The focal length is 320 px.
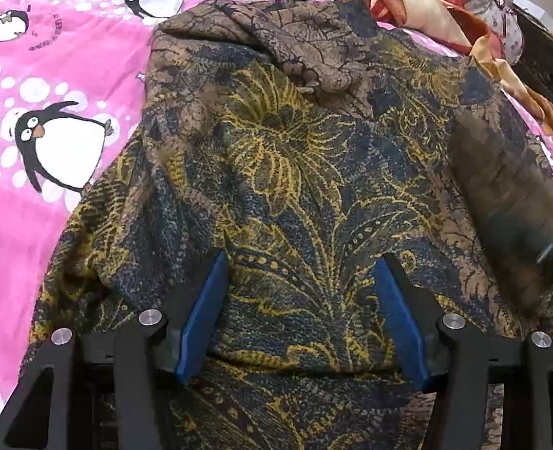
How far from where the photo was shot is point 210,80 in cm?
15.0

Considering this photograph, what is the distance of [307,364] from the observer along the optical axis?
102mm

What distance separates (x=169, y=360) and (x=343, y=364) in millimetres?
62

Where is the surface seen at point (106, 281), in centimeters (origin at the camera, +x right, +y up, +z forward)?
(-5.4, -1.9, 8.9)

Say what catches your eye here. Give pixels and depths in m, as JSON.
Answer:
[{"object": "lifted sleeve", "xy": [510, 198], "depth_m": 0.136}, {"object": "dark garment", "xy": [305, 167], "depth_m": 0.147}]

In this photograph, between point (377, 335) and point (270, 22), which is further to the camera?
point (270, 22)

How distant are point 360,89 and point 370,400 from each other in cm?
18.4

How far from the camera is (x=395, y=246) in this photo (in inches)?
5.47

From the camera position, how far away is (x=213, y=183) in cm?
12.2

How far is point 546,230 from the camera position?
0.372 feet

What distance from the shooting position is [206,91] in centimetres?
14.7

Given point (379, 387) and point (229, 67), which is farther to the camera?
point (229, 67)

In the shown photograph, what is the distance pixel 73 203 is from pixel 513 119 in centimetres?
34.8

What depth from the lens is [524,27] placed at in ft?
2.68

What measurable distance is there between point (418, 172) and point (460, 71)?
0.14 metres

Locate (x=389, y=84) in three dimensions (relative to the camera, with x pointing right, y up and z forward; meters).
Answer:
(0.080, 0.100, 0.200)

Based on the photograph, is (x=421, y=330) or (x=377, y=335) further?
(x=377, y=335)

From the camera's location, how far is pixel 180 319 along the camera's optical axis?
8.3 centimetres
